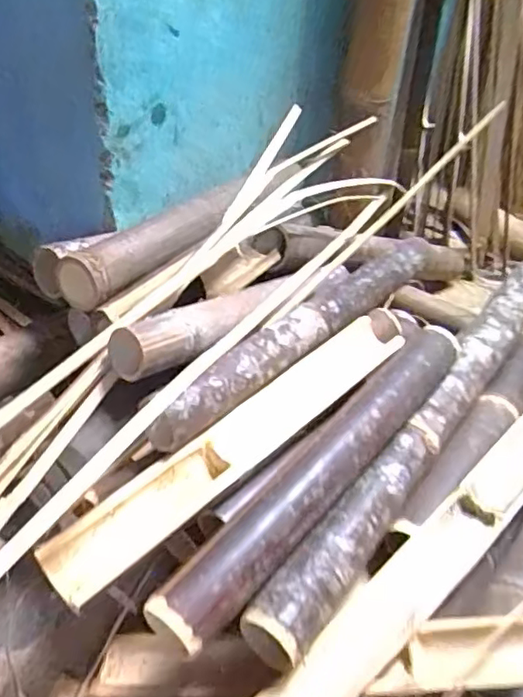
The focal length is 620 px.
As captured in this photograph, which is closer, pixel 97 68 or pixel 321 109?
pixel 97 68

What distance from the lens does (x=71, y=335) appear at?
777mm

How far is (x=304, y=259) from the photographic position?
2.882ft

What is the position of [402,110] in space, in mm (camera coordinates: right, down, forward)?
(273, -462, 1199)

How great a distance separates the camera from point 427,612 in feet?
1.905

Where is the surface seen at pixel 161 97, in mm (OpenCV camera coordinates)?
(-130, -327, 800)

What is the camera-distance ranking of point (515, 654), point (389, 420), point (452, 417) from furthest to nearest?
point (452, 417) > point (389, 420) > point (515, 654)

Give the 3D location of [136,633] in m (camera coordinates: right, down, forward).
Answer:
(-0.131, 0.299, 0.646)

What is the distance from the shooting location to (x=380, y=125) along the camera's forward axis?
41.07 inches

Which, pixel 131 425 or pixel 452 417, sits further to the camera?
pixel 452 417

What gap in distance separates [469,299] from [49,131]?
810 mm

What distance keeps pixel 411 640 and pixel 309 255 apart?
20.31 inches

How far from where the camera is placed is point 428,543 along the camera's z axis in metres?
0.625

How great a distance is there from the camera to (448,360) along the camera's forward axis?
29.36 inches

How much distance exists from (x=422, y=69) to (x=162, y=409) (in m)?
0.885

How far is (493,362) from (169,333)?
42.8cm

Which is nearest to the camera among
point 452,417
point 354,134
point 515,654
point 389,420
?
point 515,654

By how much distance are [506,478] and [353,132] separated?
0.559m

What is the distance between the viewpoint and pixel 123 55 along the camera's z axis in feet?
2.389

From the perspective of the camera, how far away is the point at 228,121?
2.988 feet

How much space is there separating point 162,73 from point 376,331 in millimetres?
432

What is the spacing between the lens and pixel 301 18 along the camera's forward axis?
0.936 m

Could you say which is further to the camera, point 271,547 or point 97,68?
point 97,68
